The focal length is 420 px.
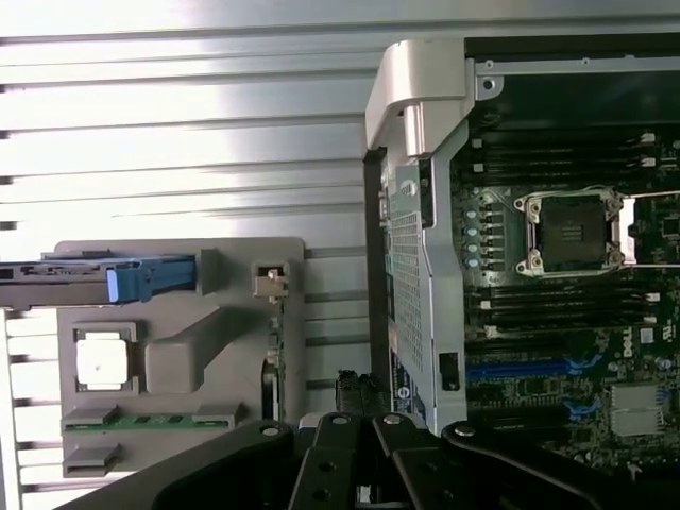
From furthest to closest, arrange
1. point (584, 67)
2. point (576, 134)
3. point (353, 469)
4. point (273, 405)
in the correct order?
1. point (576, 134)
2. point (273, 405)
3. point (584, 67)
4. point (353, 469)

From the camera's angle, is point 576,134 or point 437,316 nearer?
point 437,316

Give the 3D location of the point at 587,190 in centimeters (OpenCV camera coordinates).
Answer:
(21.7, -6.1, 36.3)

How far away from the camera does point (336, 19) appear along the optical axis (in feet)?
1.215

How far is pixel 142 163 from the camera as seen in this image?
1.222ft

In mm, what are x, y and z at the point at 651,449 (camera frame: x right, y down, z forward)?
(284, 173, 375)

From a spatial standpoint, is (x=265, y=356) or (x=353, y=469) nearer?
(x=353, y=469)

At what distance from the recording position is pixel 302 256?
374 millimetres

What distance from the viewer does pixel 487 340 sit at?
0.366 meters

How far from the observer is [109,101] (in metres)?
0.370

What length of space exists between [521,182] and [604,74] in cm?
14.9

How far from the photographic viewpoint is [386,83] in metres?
0.219

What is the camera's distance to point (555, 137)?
0.359m

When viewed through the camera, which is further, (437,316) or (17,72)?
(17,72)

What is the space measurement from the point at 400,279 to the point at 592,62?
6.64 inches

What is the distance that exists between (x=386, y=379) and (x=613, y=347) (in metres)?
0.206

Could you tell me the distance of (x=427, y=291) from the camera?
21.8 cm

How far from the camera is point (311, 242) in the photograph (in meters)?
0.379

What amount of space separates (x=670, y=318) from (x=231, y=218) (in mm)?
406

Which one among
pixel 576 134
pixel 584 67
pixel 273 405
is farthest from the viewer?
pixel 576 134

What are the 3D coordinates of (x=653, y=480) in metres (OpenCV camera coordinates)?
(0.278, 0.195, 0.366)

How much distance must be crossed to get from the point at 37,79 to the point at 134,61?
0.088 m

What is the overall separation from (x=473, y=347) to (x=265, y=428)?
0.299 meters
